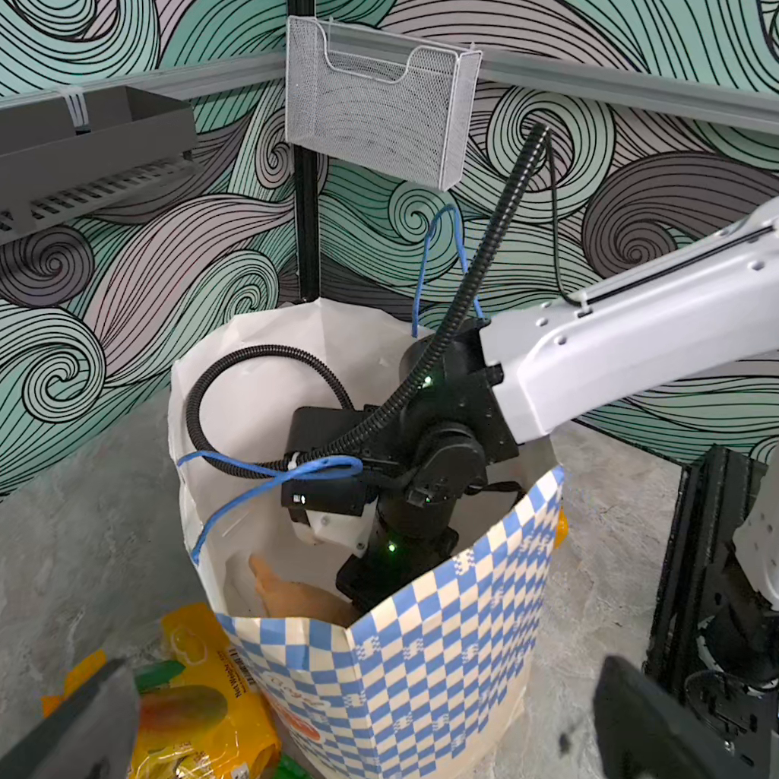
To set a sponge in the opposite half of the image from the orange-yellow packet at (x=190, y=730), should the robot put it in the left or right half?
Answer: Right.
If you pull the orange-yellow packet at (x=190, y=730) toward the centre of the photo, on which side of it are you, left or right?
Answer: Right.
